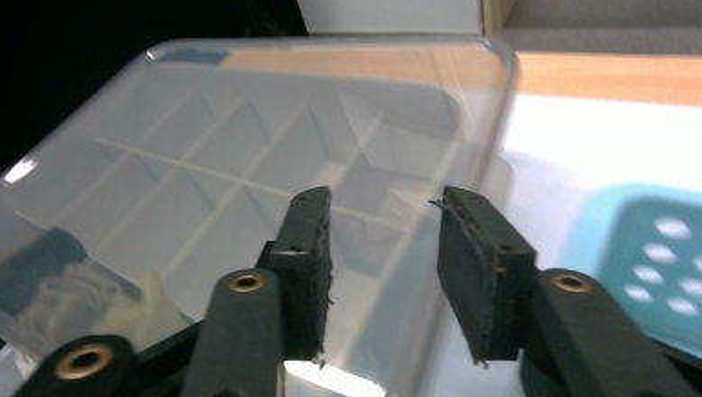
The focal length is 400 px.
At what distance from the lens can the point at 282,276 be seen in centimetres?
7.3

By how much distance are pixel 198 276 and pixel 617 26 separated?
4.994 feet

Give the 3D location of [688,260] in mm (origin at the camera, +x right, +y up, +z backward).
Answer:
(123, -22, -142)

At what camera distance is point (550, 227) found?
0.23 meters

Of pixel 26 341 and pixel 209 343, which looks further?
pixel 26 341

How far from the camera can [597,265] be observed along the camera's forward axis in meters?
0.12

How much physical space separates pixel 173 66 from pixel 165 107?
38 mm

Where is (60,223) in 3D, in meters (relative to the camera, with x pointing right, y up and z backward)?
(-0.195, -0.017, -0.265)

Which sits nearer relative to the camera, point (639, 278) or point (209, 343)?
point (209, 343)

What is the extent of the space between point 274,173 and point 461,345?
0.15m

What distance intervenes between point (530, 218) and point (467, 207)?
0.16 metres

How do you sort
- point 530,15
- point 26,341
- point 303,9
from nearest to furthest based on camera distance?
1. point 26,341
2. point 530,15
3. point 303,9

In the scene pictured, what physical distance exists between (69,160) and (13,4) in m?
0.80

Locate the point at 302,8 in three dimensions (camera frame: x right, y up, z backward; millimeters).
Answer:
(-200, 779, -1597)

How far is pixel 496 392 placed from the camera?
0.18 meters

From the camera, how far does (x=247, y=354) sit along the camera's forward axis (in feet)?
0.17

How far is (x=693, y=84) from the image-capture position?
0.28 meters

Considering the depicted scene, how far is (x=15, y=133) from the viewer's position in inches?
34.20

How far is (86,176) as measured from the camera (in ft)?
0.96

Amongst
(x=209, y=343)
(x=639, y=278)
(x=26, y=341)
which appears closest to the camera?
(x=209, y=343)

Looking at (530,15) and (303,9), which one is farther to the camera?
(303,9)

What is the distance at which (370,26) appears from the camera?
60.67 inches

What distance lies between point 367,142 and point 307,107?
6.4 centimetres
